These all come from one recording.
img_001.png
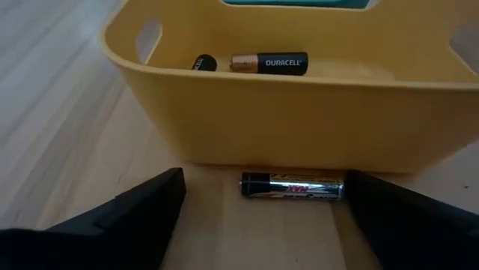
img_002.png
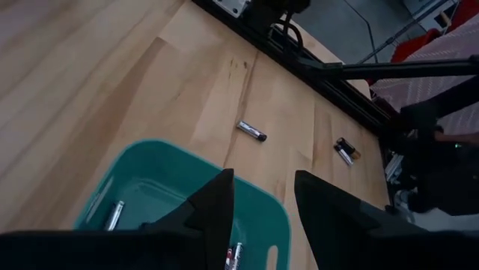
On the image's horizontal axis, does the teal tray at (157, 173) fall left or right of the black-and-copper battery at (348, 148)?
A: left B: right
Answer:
A
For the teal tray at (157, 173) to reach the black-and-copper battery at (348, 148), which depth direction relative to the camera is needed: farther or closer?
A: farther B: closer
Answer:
A
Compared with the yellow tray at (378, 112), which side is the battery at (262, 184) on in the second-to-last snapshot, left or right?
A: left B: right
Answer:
A
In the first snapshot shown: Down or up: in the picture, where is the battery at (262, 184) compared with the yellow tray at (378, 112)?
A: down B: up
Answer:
A
